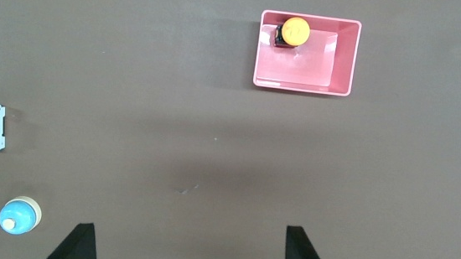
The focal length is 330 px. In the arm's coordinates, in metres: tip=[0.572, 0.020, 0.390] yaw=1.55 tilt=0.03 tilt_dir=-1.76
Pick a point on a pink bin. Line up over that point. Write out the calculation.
Pink bin: at (347, 65)
Going straight down, the gripper lands at: (212, 125)
Gap right in the picture: about 0.207 m
Gap up in the picture: about 0.096 m
Picture right, in the arm's axes = (cos(yaw), sin(yaw)) = (cos(1.55), sin(1.55)) = (0.021, 1.000)
Picture up, in the arm's axes = (-sin(yaw), cos(yaw)) = (-1.000, 0.021)
Move = gap right * picture right + gap up * picture up = 0.207 * (0.021, 1.000) + 0.096 * (-1.000, 0.021) = (-0.092, 0.209) m
Target = tip + move = (0.572, 0.020) + (-0.092, 0.209) = (0.480, 0.229) m
Distance to move = sqrt((-0.092)^2 + 0.209^2) = 0.228 m
Lined up to begin with (within 0.02 m)? 0.228 >= 0.02, so no
